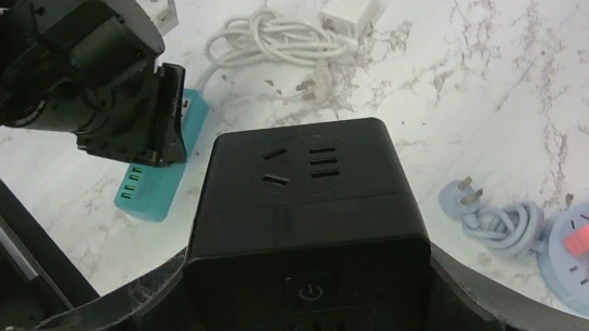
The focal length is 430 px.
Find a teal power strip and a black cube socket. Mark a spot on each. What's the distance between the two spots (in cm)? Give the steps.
Teal power strip: at (147, 188), depth: about 44.0 cm
Black cube socket: at (309, 272), depth: about 9.9 cm
Offset across the image: about 17.8 cm
Depth offset = 44.0 - 9.9 = 34.1 cm
Straight-line distance = sqrt(offset across the image^2 + depth offset^2) = sqrt(17.8^2 + 34.1^2) = 38.5 cm
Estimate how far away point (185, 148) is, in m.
0.483
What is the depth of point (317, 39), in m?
0.544
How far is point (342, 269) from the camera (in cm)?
10.0
